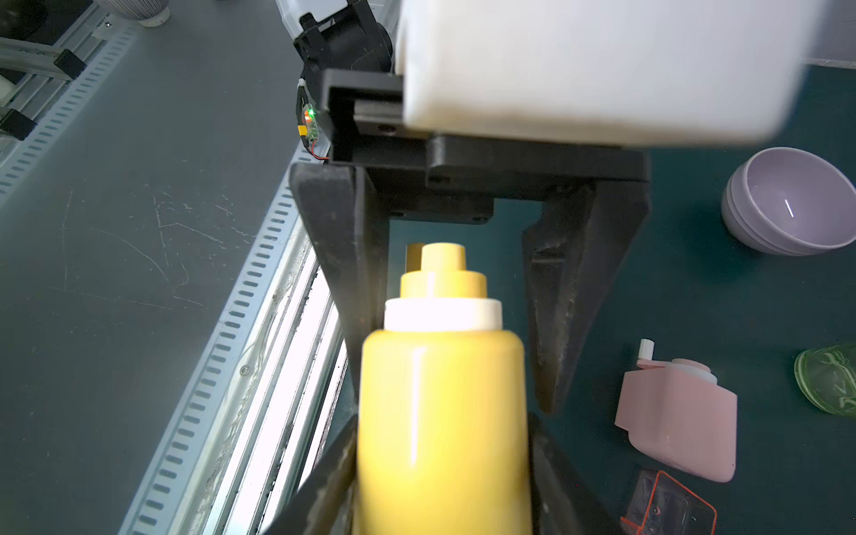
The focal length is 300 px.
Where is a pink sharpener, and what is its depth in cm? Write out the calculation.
Position in the image: (676, 417)
Endpoints: (662, 462), (705, 365)
Size in pixels = sqrt((705 - 662)^2 + (462 - 365)^2) = 106 px
True size: about 8.2 cm
Distance from the camera = focal length * true size / size in pixels = 300 * 8.2 / 106 = 23.2 cm
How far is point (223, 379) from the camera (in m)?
0.309
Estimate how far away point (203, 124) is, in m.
0.428
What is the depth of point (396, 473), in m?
0.074
